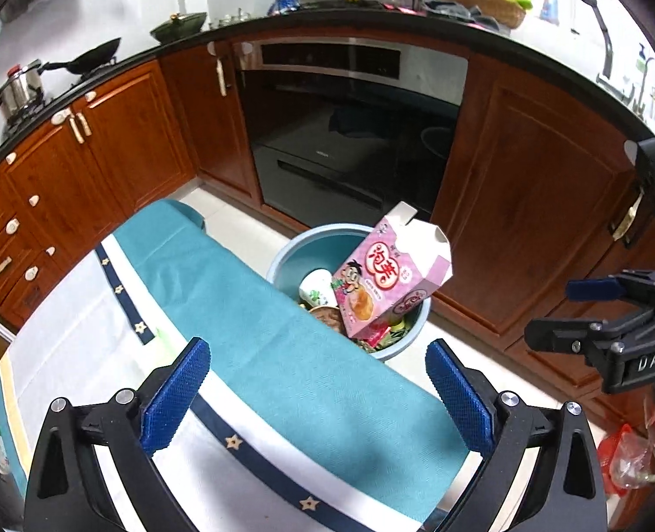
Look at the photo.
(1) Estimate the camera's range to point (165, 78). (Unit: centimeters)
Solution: 74.2cm
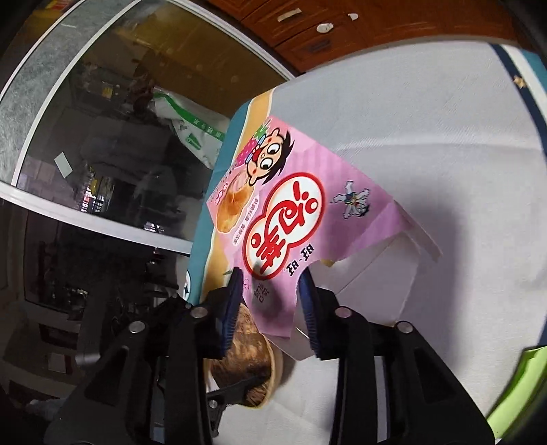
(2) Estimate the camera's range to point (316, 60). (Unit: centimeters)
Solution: 80.5cm
